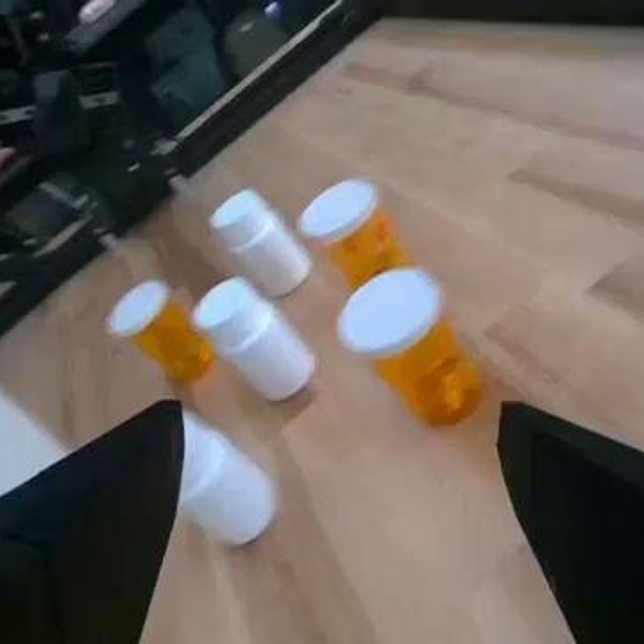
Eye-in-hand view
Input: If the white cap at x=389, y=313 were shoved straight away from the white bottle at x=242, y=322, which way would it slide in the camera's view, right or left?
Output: right
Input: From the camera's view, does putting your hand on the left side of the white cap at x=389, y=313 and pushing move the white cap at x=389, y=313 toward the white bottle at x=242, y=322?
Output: no
